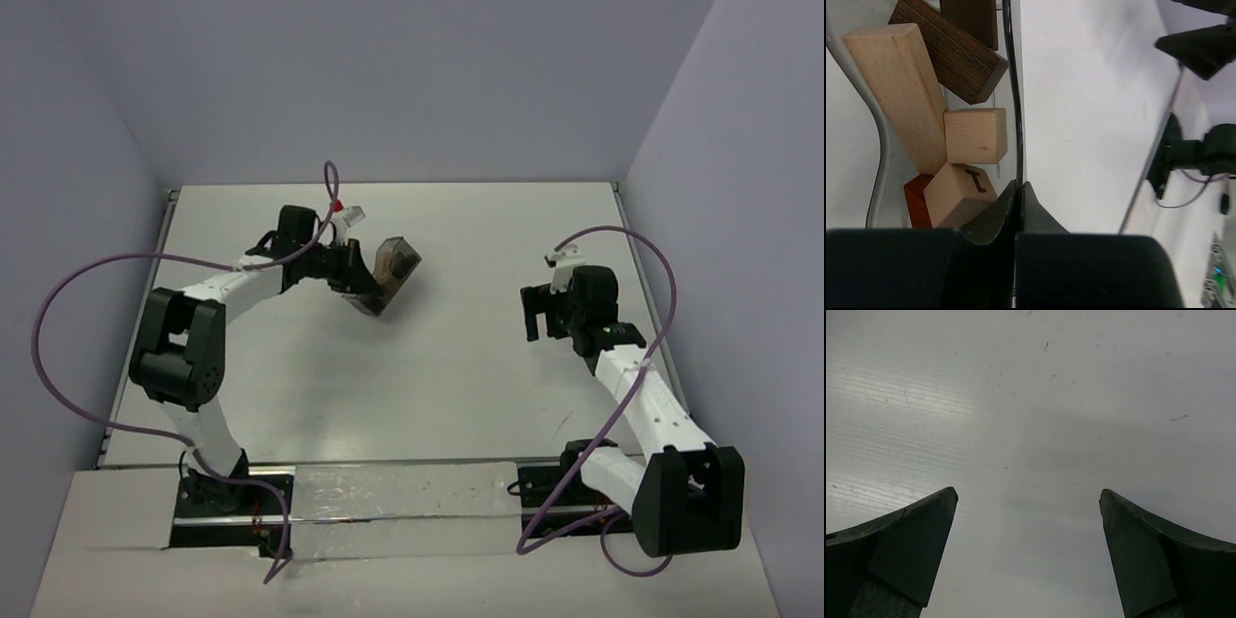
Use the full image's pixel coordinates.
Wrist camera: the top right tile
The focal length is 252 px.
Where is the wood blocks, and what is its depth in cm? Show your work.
Pixel: (975, 135)
Opposite edges: (974, 108), (976, 163)
Span in pixels = √((976 - 974)² + (163 - 108)²) = 55 px
Physical span ≈ 3.0 cm
Distance = focal length · physical span / span in pixels = 252 · 3.0 / 55 = 13.7 cm
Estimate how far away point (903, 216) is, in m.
0.209
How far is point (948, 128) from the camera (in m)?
0.139
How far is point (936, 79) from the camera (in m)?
0.135
